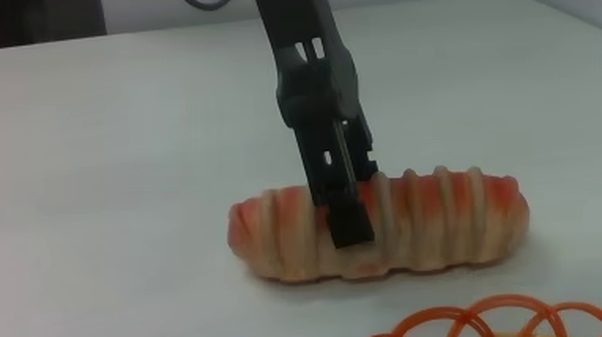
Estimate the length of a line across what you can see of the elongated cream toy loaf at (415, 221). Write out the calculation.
Real size ≈ 14.2 cm
Endpoints: (229, 243), (526, 208)
Apparent size = √((526 − 229)² + (243 − 208)²) = 299 px
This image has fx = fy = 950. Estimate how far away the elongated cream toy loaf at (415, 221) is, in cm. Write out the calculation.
Depth = focal length × real size ÷ apparent size = 950 × 14.2 ÷ 299 = 45.1 cm
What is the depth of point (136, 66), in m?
0.777
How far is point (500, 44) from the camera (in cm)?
82.5
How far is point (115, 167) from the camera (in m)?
0.589
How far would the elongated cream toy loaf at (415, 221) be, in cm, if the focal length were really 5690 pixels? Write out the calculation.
Depth = focal length × real size ÷ apparent size = 5690 × 14.2 ÷ 299 = 270.2 cm
